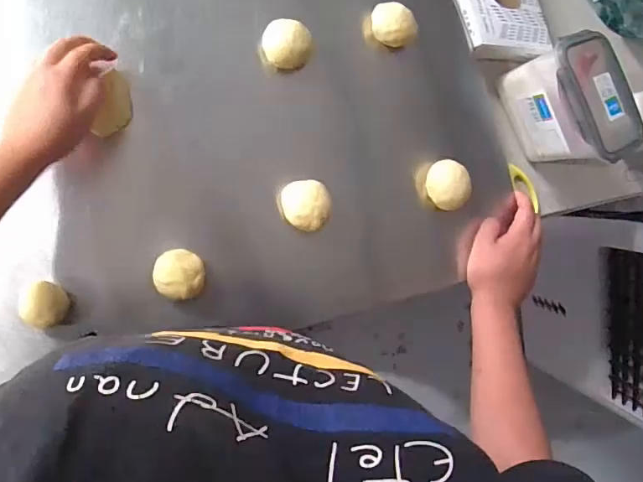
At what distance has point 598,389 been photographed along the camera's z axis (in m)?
1.142

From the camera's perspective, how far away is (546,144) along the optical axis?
0.552 metres

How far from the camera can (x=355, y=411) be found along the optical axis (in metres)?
0.224

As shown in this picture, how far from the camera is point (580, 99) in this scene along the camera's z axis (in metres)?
0.458

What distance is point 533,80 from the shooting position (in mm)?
516

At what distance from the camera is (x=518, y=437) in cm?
38.8

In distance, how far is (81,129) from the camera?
1.224ft

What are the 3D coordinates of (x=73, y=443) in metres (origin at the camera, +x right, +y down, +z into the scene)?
(-0.082, 0.067, 0.147)

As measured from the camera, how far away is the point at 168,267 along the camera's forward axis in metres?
0.439

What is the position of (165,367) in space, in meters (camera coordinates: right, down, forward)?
(-0.061, 0.050, 0.191)

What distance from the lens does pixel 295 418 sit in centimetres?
21.1

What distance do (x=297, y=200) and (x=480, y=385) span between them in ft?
0.779

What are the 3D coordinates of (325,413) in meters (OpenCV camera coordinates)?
(0.004, 0.075, 0.220)
